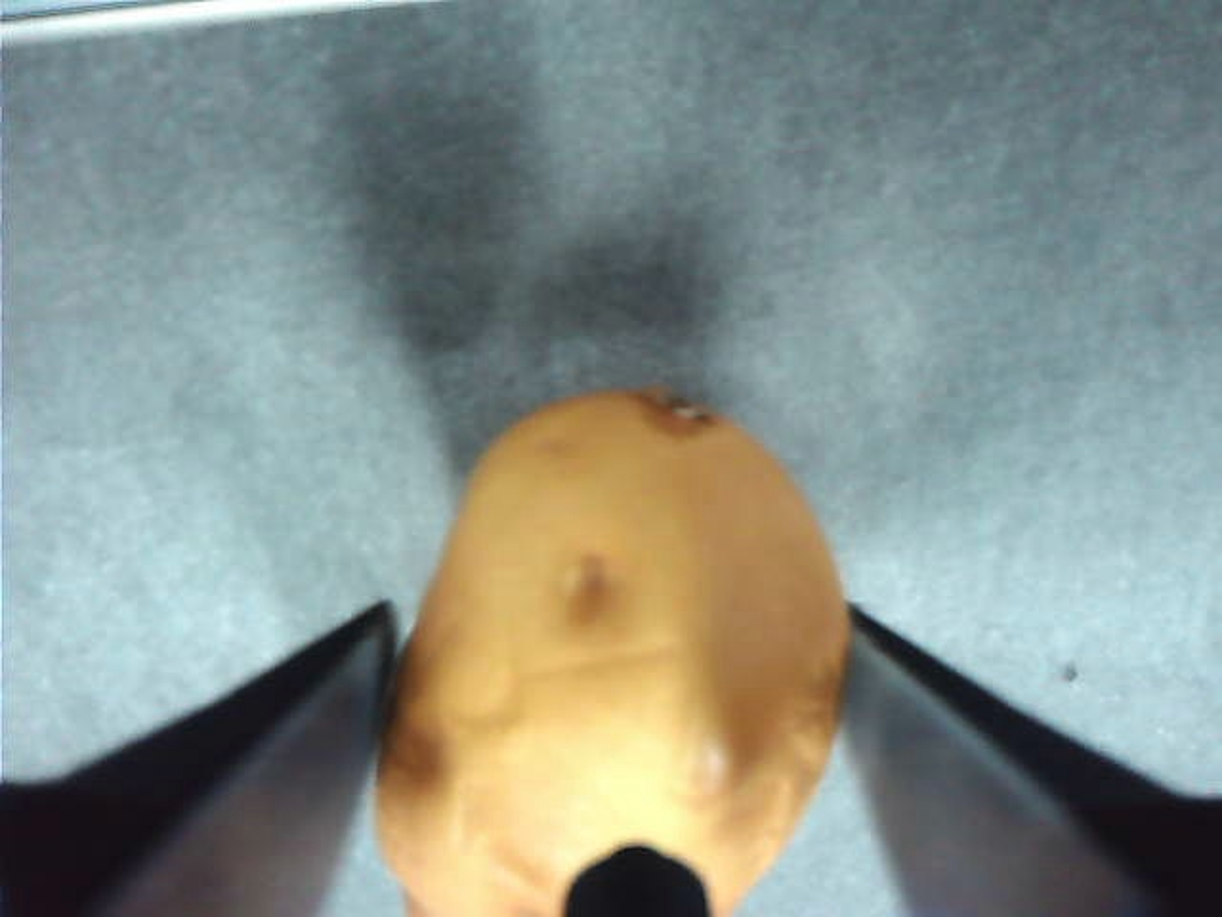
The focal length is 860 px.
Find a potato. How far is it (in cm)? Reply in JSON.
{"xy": [611, 652], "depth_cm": 9.5}
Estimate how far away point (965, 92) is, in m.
0.12
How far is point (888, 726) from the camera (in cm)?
11.1
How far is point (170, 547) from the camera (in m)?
0.16
